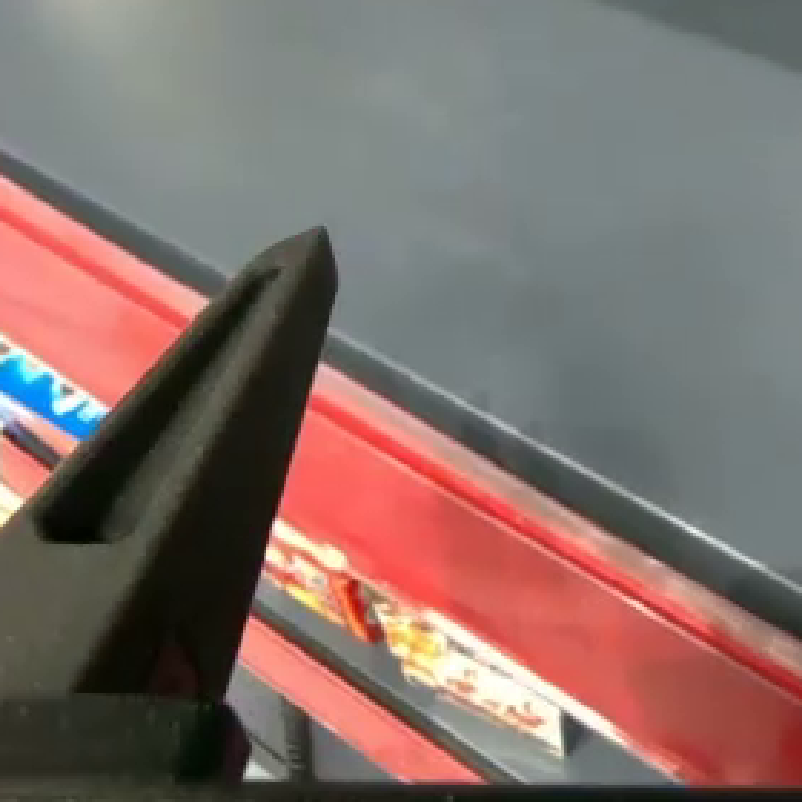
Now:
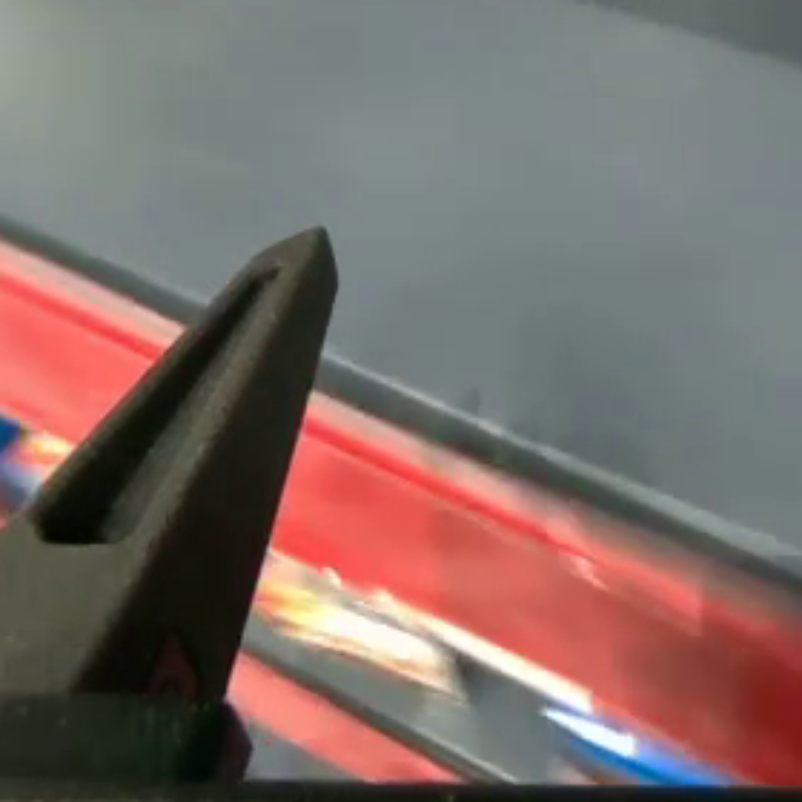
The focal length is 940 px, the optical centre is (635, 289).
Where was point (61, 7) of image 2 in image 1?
[261, 50]
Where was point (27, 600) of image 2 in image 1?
on the gripper
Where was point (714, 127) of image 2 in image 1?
out of view
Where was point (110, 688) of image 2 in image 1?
on the gripper
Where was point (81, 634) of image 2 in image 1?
on the gripper
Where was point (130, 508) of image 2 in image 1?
on the gripper
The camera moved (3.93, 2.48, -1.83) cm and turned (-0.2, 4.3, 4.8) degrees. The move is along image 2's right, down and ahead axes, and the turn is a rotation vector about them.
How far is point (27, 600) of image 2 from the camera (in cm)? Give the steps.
Same point in image 1: it moves with the camera, so can't triangulate
Estimated depth ≈ 6.9 cm
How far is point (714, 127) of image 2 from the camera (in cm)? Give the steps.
Same point in image 1: out of view, so can't triangulate
Estimated depth ≈ 24.6 cm
